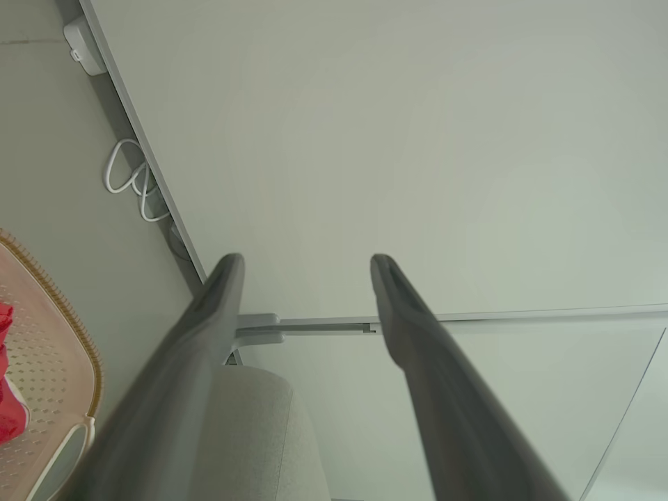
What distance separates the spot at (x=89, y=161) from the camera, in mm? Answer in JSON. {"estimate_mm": 616}
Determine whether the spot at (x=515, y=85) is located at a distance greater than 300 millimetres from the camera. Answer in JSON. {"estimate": true}
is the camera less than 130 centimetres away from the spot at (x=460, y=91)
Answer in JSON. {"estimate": true}
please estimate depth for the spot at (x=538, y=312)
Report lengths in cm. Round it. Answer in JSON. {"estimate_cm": 86}
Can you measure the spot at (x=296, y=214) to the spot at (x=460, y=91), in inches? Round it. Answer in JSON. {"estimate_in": 16}
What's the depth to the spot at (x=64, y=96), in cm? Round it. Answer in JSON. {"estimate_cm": 56}
